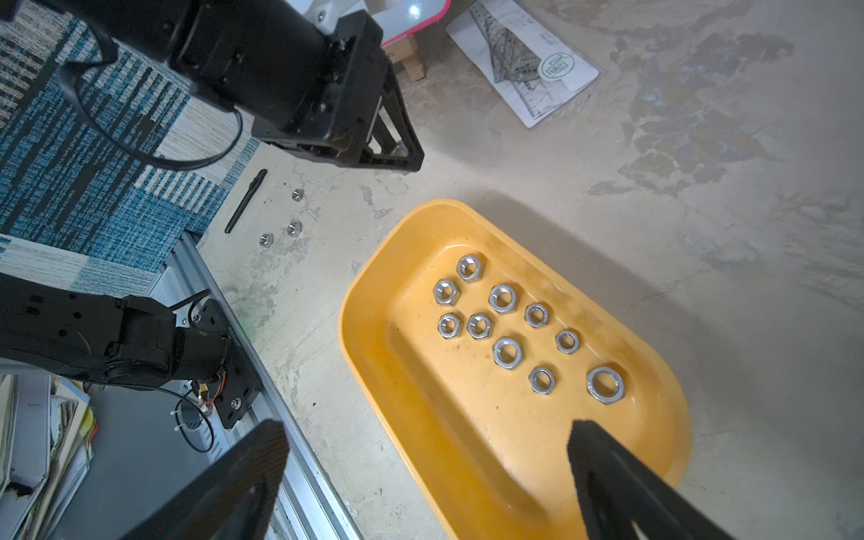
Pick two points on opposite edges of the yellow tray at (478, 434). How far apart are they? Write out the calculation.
Real span ≈ 17.0 cm
Opposite edges: (390, 437), (604, 311)
Apparent span = √((604 − 390)² + (437 − 311)²) = 248 px
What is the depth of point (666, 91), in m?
0.270
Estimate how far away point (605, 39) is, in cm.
31.1
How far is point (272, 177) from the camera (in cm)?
53.2
